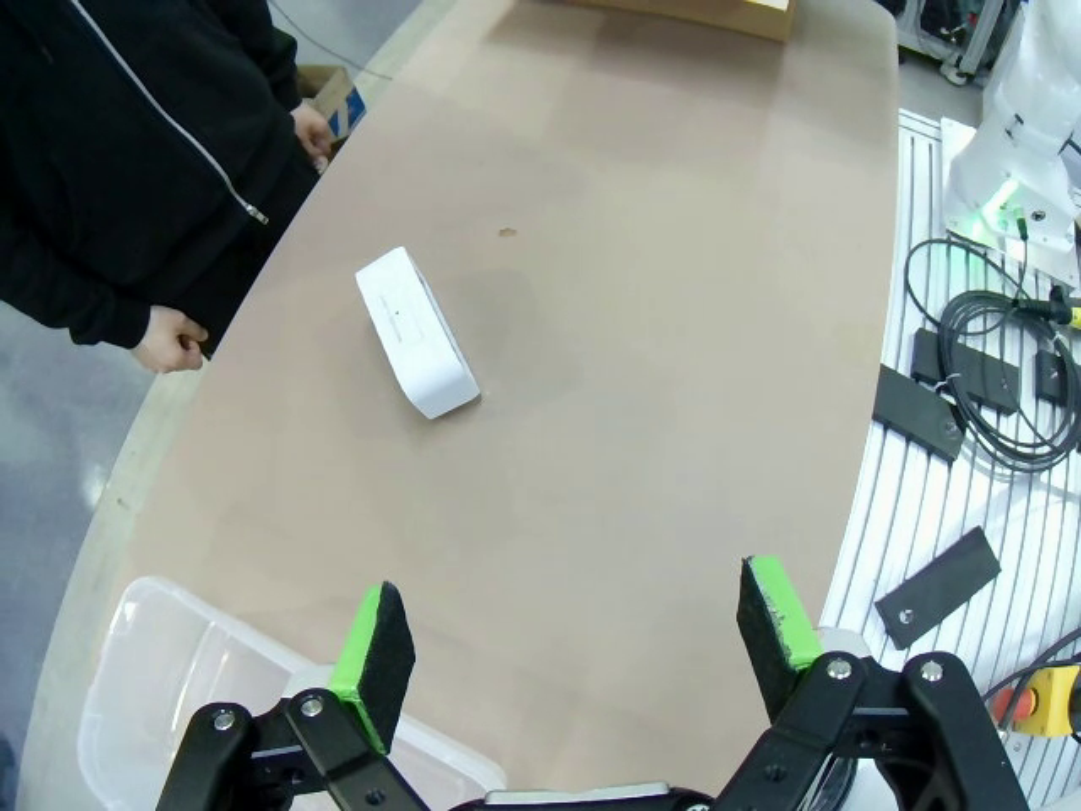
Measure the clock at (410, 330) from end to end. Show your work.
Real size ≈ 13.8 cm
Opposite edges: (376, 261), (451, 411)
Size in the image = √((451 − 376)² + (411 − 261)²) = 168 px
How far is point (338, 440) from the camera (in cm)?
50.9
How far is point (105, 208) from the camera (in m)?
0.52
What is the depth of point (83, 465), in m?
1.58
